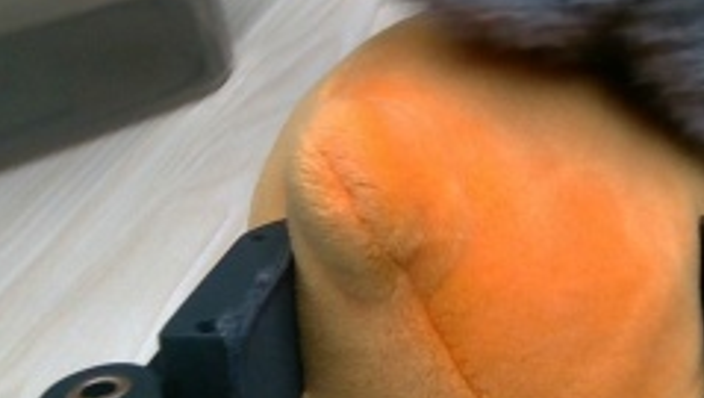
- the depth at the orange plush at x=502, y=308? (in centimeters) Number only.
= 7.4
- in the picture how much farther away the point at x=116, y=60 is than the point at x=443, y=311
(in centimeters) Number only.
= 20.6
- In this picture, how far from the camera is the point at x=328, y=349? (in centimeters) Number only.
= 8.3
